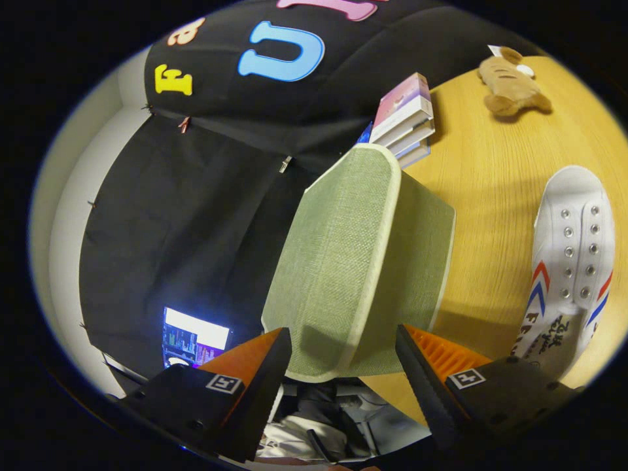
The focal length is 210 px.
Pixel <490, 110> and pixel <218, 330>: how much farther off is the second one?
approx. 65.7 centimeters
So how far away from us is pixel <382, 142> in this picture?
approx. 38.8 centimeters
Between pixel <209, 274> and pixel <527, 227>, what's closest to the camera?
pixel <527, 227>
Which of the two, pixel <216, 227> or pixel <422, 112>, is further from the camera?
pixel <216, 227>
